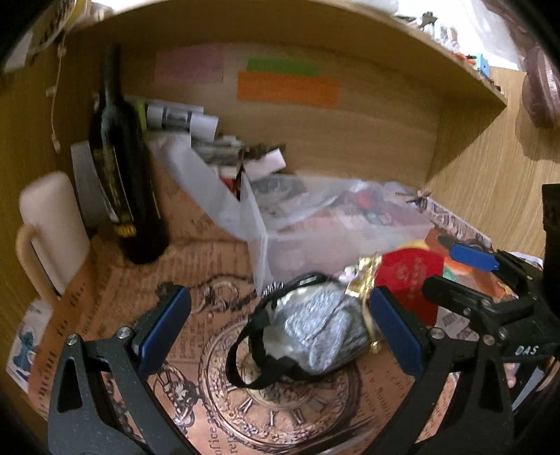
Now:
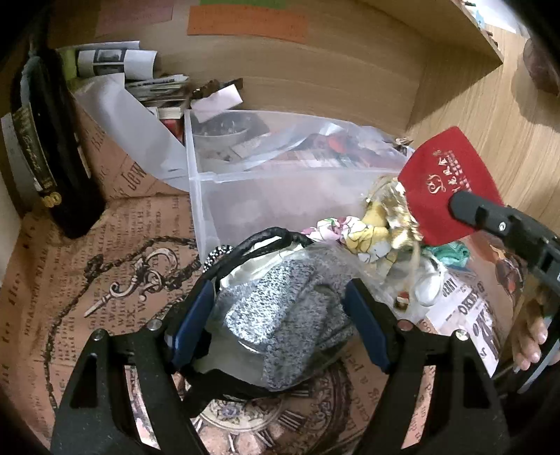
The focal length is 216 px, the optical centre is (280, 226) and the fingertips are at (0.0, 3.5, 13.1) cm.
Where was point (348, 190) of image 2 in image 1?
[371, 243]
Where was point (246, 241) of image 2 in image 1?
[294, 279]
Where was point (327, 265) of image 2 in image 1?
[349, 296]
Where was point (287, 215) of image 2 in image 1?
[323, 263]
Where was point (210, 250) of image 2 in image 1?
[266, 284]
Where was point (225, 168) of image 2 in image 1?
[273, 222]
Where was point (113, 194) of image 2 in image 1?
[179, 234]
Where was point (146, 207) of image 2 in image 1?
[209, 249]
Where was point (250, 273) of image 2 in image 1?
[298, 298]
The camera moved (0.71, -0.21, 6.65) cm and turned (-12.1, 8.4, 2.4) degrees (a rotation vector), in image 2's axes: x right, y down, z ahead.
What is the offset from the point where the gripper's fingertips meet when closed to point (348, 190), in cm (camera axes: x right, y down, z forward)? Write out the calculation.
Match in image 1: (371, 243)
Lens distortion: too large to triangulate
Depth ≈ 17.4 cm
Right of the camera ≈ 5.8 cm
Down from the camera ≈ -3.1 cm
From the fingertips = (right, down, depth) − fingertips = (5.8, -3.1, 17.4) − (0.0, 3.5, 13.1) = (5.8, -6.6, 4.3) cm
Between the fingers? no
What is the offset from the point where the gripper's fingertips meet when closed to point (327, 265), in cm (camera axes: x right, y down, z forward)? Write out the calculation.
Match in image 1: (349, 296)
Lens distortion: too large to triangulate
Depth ≈ 12.0 cm
Right of the camera = (x − centre x) × depth ÷ focal length = (327 − 280) × 12.0 ÷ 216 = 2.6 cm
Down from the camera = (y − centre y) × depth ÷ focal length = (265 − 226) × 12.0 ÷ 216 = 2.2 cm
From the fingertips = (right, down, depth) − fingertips = (2.6, 2.2, 12.0) − (0.0, 3.5, 13.1) = (2.6, -1.3, -1.1) cm
Between the fingers? maybe
